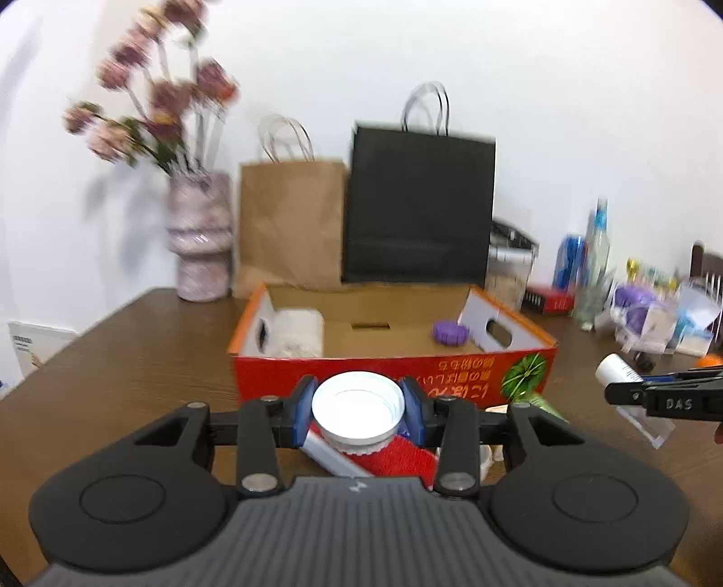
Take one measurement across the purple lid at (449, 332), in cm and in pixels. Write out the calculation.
Physical size: about 5.3 cm
Edge pixels: (432, 330), (468, 336)
Size in the image = sqrt((468 - 432)^2 + (336 - 330)^2) = 36 px
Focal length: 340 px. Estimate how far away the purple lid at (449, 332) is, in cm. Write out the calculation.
Depth = focal length * physical size / size in the image = 340 * 5.3 / 36 = 50.1 cm
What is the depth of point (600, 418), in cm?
29.5
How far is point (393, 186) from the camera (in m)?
0.535
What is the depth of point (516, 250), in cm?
57.3
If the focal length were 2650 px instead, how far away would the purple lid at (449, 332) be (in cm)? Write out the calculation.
Depth = focal length * physical size / size in the image = 2650 * 5.3 / 36 = 390.1 cm
